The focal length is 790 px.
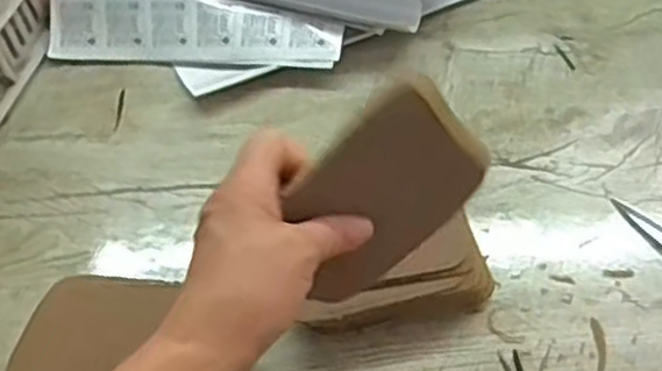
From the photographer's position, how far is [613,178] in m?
0.572

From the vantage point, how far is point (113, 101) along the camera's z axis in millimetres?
683

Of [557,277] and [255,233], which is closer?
[255,233]

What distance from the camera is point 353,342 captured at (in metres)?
0.516

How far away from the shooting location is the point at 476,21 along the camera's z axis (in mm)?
697

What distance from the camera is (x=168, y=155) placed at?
0.638 meters

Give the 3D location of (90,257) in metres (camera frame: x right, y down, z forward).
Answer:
(-0.167, 0.051, 0.589)

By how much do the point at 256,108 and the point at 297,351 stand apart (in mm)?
225

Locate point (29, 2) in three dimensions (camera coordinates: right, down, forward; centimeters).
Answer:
(-25.1, -15.5, 71.1)

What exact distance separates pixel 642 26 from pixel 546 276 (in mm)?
281

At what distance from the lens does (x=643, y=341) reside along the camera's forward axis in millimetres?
491

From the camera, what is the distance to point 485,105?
633 mm

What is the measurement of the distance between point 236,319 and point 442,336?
206 mm

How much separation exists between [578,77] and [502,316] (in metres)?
0.239

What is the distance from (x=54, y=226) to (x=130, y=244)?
0.204 feet

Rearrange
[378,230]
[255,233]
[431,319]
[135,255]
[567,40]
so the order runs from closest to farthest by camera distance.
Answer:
1. [255,233]
2. [378,230]
3. [431,319]
4. [135,255]
5. [567,40]

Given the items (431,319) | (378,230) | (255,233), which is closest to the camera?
(255,233)

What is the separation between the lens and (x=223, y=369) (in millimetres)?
339

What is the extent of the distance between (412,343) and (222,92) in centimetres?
27.6

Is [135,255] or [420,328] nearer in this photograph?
[420,328]

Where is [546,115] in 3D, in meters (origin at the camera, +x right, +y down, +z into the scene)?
(0.174, -0.056, 0.619)

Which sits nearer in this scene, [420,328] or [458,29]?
[420,328]

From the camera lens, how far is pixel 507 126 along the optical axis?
0.617 meters
